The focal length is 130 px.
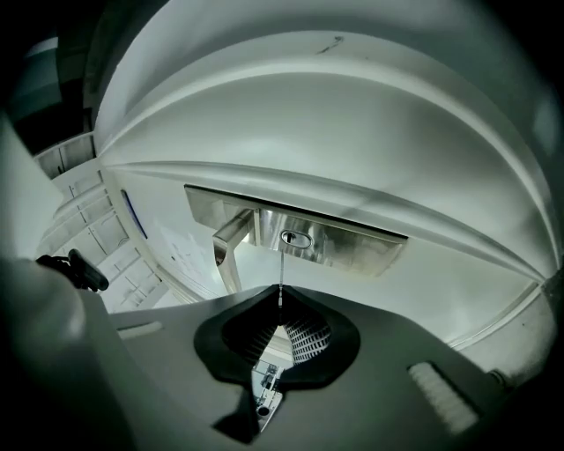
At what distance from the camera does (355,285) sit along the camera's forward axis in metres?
0.18

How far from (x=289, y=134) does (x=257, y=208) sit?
94 mm

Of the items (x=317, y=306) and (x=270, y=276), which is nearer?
(x=317, y=306)

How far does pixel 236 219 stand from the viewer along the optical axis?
0.536 ft

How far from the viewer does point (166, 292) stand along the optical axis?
1.32 metres

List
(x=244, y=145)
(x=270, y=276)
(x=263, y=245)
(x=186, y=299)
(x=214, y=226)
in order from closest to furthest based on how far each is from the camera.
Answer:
(x=244, y=145) < (x=263, y=245) < (x=214, y=226) < (x=270, y=276) < (x=186, y=299)

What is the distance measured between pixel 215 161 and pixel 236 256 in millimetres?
193

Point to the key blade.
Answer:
(282,266)

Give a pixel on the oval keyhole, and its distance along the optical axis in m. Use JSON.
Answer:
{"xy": [298, 240], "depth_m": 0.157}

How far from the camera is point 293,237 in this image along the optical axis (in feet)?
0.52

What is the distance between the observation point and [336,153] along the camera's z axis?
69mm

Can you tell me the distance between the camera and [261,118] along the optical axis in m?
0.07

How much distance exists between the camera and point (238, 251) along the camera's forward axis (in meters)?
0.24

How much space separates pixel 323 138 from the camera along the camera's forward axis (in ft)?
0.22

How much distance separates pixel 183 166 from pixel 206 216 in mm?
94

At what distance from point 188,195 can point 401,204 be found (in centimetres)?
28.0

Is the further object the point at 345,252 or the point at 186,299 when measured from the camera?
the point at 186,299

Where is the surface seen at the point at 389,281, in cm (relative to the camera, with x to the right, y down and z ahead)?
(15.7, 8.5, 15.2)

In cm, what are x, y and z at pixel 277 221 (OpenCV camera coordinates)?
(-0.5, -0.2, 15.2)
